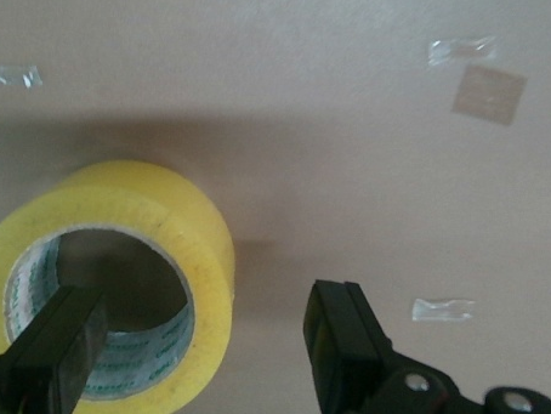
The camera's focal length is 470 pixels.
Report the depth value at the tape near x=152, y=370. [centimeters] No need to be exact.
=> Approx. 20 cm
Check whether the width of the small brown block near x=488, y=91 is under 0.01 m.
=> Nope
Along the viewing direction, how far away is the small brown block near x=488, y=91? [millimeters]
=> Approx. 218 mm
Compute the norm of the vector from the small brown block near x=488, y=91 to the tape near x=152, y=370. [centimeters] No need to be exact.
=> Approx. 20 cm
